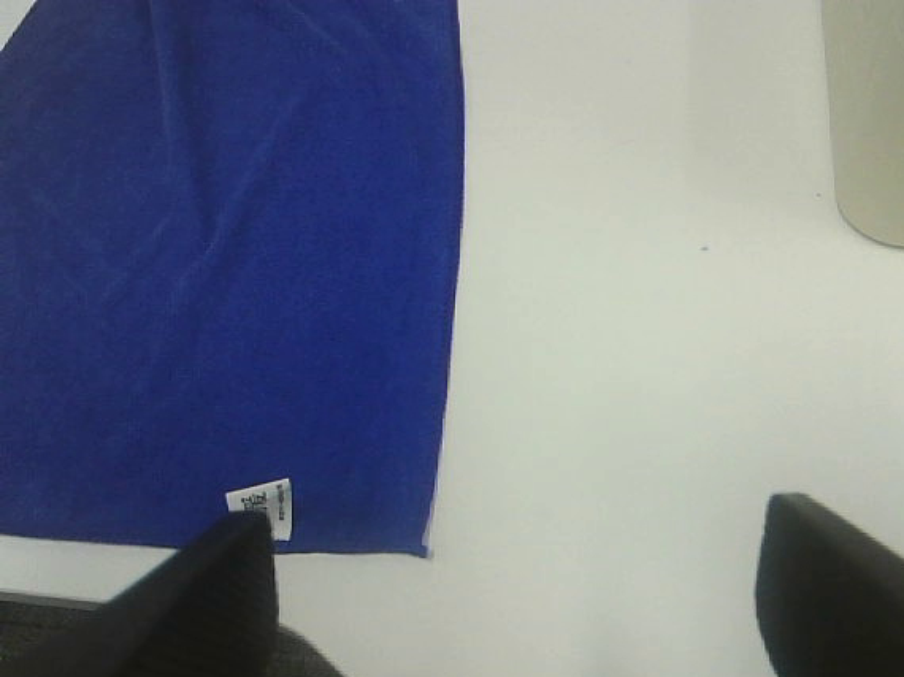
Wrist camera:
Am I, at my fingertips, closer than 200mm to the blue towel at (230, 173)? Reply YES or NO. NO
